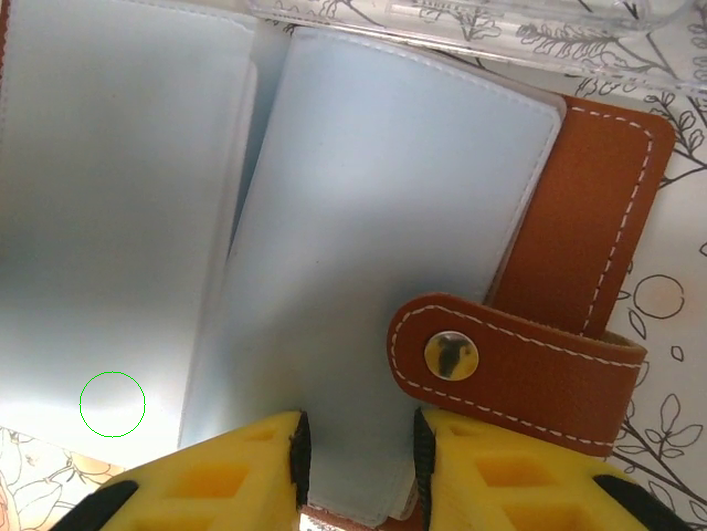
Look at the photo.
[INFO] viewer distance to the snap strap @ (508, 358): 7.5 cm
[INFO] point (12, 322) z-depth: 9.9 cm
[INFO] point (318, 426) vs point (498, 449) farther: Point (318, 426)
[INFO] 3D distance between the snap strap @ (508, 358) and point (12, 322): 10.9 cm
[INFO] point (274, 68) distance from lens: 8.2 cm
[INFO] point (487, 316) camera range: 7.5 cm
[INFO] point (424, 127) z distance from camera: 7.8 cm
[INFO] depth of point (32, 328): 9.8 cm
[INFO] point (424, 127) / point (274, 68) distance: 3.1 cm
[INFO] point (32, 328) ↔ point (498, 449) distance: 10.3 cm
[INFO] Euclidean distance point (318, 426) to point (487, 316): 4.4 cm
